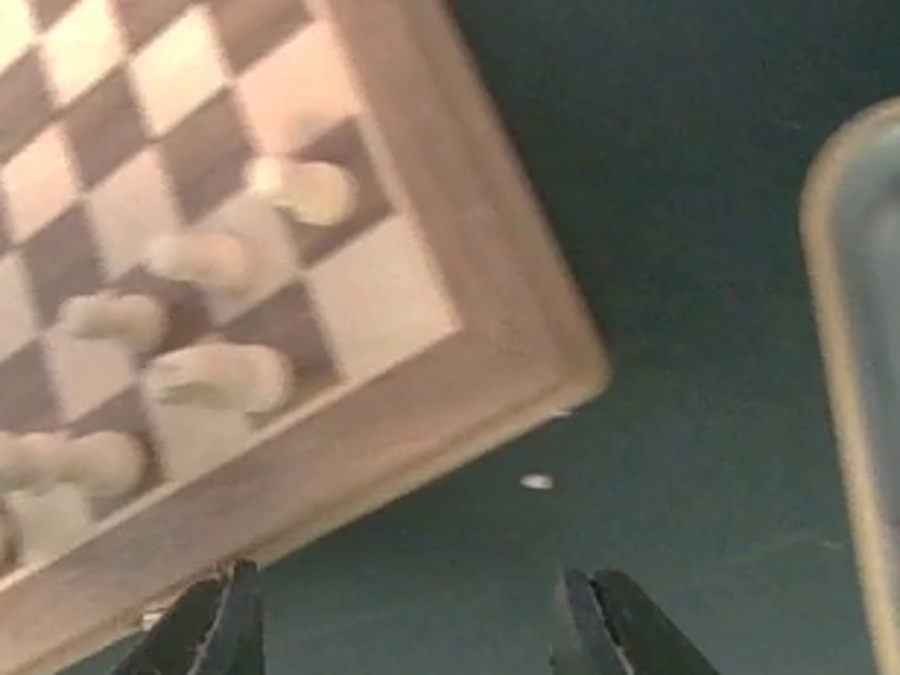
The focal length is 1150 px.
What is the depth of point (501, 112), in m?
0.292
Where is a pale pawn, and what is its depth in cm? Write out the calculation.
Location: (311, 191)
Edges: (247, 186), (355, 198)
Span in the image = sqrt((355 - 247)^2 + (198 - 186)^2) = 109 px
Real span ≈ 2.7 cm
Depth = focal length * real span / span in the image = 1150 * 2.7 / 109 = 28.5 cm
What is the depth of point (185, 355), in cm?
26.0
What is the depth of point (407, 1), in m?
0.286
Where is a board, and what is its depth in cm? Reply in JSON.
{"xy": [220, 1], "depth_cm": 31.6}
